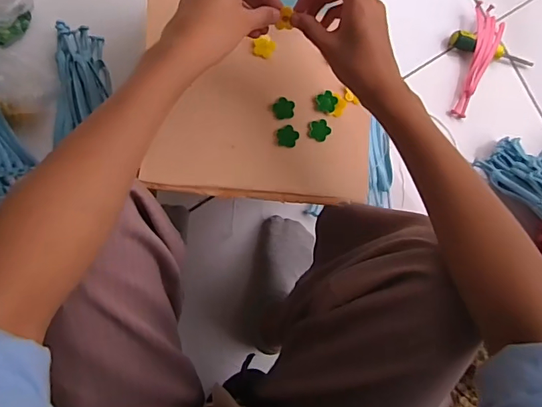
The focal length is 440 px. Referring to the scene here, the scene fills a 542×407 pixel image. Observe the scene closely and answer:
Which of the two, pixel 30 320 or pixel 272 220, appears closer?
pixel 30 320

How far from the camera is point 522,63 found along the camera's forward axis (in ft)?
2.497

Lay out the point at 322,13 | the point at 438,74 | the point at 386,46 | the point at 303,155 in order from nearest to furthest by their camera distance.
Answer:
the point at 386,46 → the point at 322,13 → the point at 303,155 → the point at 438,74

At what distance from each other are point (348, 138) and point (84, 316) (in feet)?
0.994

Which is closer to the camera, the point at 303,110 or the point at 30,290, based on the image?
the point at 30,290

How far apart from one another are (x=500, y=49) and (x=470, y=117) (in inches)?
4.88

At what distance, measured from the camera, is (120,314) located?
0.334 meters

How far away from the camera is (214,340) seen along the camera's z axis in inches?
26.61

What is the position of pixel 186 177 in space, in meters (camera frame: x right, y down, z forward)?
(-0.085, -0.026, 0.443)

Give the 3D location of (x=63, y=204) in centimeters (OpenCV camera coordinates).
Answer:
(-12.2, 0.1, 26.0)

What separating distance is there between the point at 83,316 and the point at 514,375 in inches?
11.50

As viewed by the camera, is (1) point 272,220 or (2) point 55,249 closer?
(2) point 55,249

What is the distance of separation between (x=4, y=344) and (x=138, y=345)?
5.97 inches

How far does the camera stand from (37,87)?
59.1cm

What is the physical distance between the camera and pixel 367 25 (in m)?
0.349

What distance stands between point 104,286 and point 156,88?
148 millimetres

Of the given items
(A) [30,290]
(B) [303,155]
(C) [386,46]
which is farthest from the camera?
(B) [303,155]

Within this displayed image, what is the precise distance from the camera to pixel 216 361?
67.1 cm

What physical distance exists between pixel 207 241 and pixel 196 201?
0.064 meters

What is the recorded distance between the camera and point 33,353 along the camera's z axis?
9.05 inches

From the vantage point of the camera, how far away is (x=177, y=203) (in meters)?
0.664

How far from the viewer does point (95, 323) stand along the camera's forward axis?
328 millimetres

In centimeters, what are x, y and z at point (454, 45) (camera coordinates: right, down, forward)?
(30.5, -26.2, 73.4)
